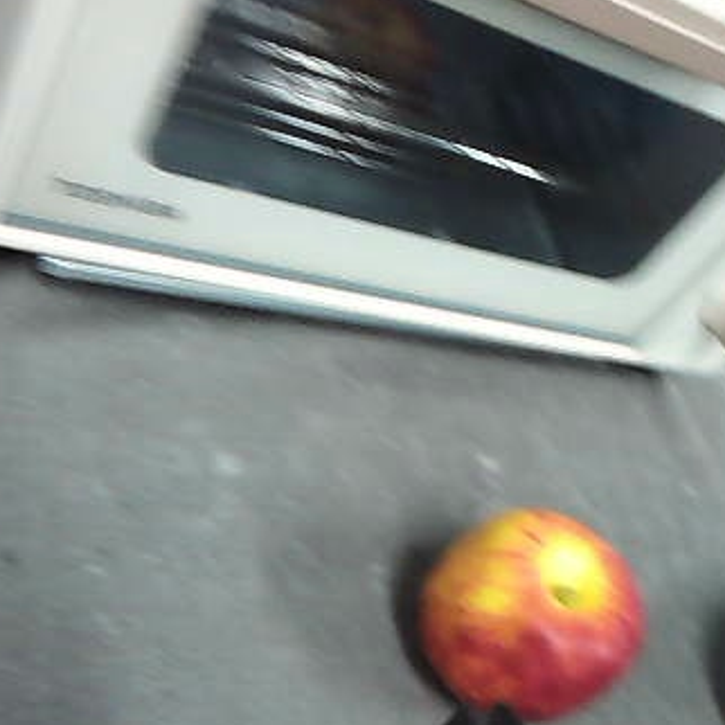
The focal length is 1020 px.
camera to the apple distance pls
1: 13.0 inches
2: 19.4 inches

1

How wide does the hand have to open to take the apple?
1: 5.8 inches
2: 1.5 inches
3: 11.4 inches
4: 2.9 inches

4

